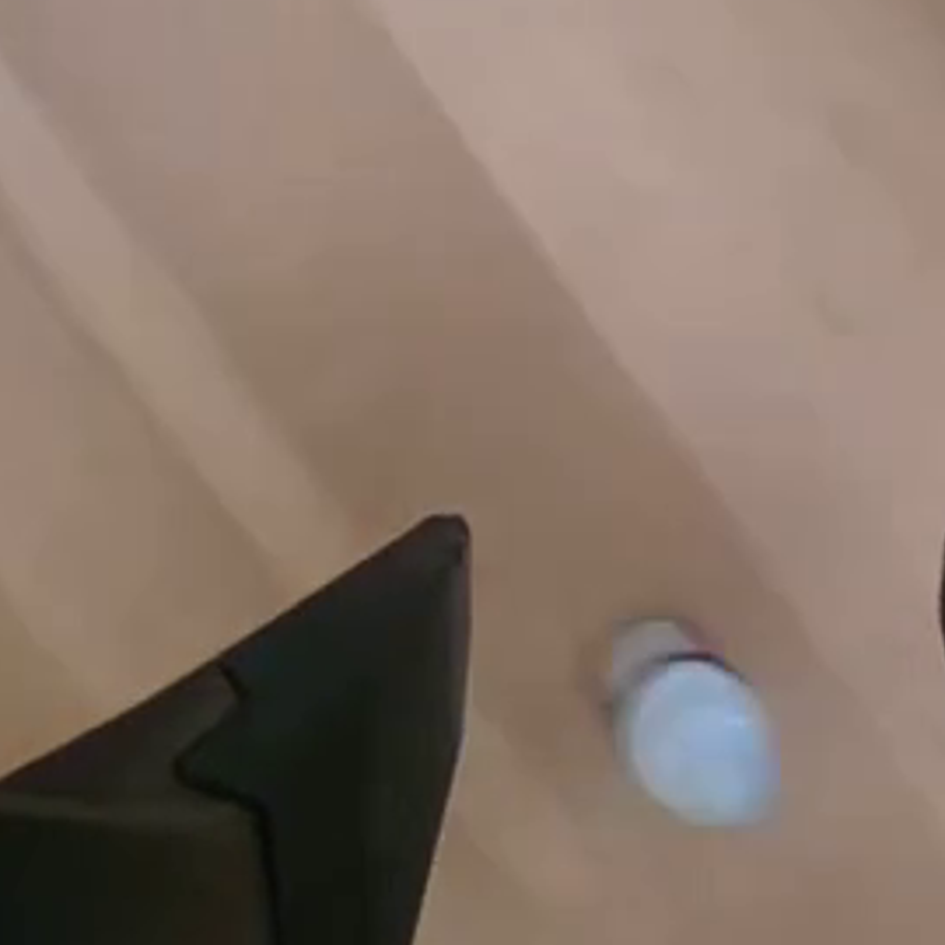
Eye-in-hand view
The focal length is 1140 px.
The white cap is how far from the camera?
=> 0.141 meters.
For the white cap, is its width over 0.032 meters? Yes or no?
=> No.
